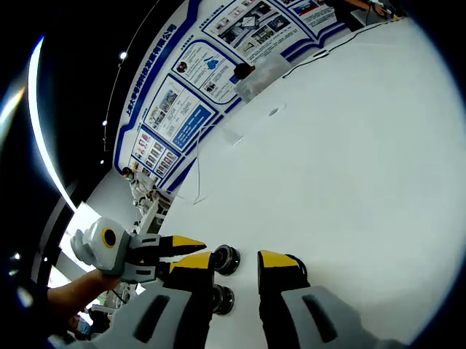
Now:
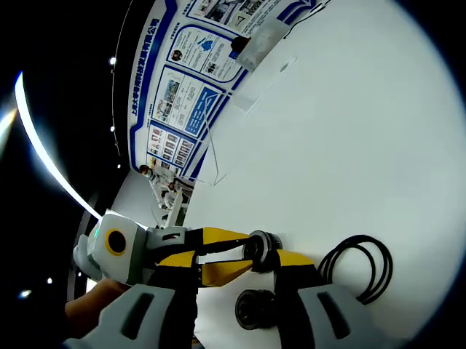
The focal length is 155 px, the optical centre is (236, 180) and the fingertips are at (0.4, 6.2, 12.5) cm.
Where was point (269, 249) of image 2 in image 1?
[230, 259]
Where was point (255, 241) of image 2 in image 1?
[222, 252]
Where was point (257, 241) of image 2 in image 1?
[223, 252]
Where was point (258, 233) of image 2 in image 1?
[224, 246]
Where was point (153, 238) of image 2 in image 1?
[134, 240]
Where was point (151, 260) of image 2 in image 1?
[132, 257]
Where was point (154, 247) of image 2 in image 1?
[135, 247]
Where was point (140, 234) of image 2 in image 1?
[126, 235]
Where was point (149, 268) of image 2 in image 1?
[129, 263]
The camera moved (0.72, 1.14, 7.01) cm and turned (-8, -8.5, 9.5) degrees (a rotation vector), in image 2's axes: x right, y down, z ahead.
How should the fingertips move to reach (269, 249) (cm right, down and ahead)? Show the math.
Same point in image 1: (230, 259)
Lens distortion: too large to triangulate
Depth ≈ 12.0 cm
Right of the camera ≈ 2.8 cm
Down from the camera ≈ 6.0 cm
Offset = (right, down, depth) - fingertips = (2.8, 6.0, 12.0) - (0.4, 6.2, 12.5) = (2.4, -0.2, -0.5) cm
Between the fingers? maybe
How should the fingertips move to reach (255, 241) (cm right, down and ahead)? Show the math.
Same point in image 1: (222, 252)
Lens distortion: too large to triangulate
Depth ≈ 13.4 cm
Right of the camera ≈ 1.8 cm
Down from the camera ≈ 5.7 cm
Offset = (right, down, depth) - fingertips = (1.8, 5.7, 13.4) - (0.4, 6.2, 12.5) = (1.4, -0.5, 0.9) cm
Between the fingers? maybe
